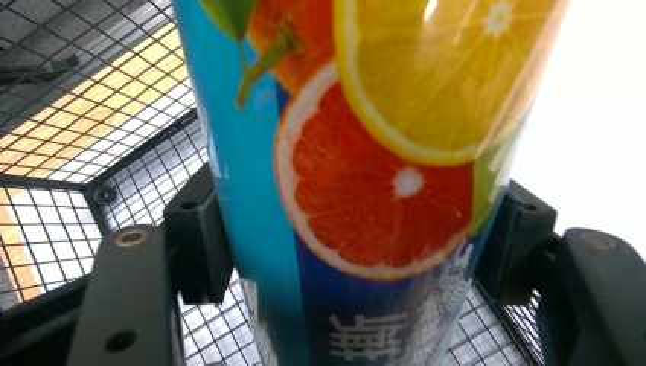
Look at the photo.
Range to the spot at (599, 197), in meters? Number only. 0.195
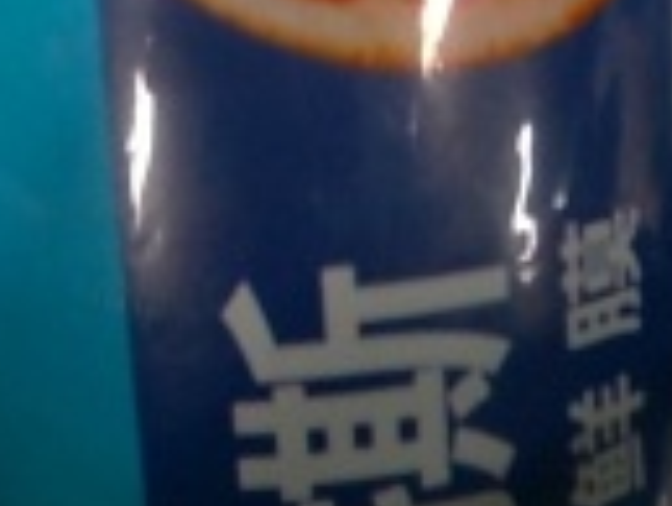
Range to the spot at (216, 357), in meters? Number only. 0.063
